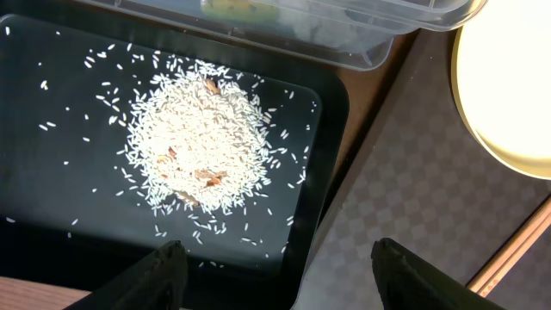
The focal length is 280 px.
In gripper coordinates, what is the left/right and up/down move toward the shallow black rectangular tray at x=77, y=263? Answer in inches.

6 inches to the left and 4 inches down

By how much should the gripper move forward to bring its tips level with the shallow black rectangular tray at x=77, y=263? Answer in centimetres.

9 centimetres

